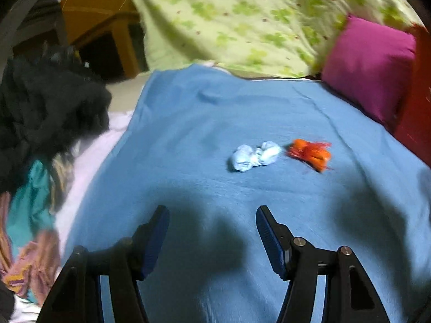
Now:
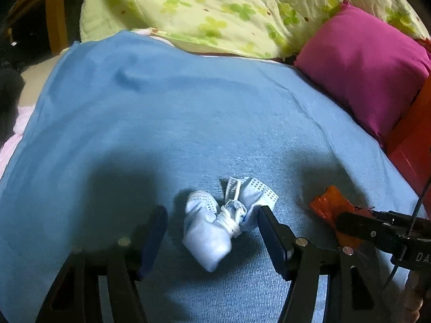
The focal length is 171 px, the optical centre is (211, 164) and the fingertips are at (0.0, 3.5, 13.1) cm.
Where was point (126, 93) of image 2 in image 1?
[207, 105]
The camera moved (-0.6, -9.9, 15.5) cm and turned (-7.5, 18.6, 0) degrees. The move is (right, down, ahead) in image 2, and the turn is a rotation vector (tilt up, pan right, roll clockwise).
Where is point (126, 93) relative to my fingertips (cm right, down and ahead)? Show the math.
Same point in image 1: (207, 105)
Lens distortion: too large to triangulate
Depth by eye ≈ 24.2 cm
Right of the camera ≈ -14.1 cm
Down from the camera ≈ -11.9 cm
From the fingertips = (right, down, depth) - fingertips = (-14.1, -11.9, 24.2) - (0.0, 3.5, 13.1) = (-14.1, -15.4, 11.1) cm
Between the fingers? no
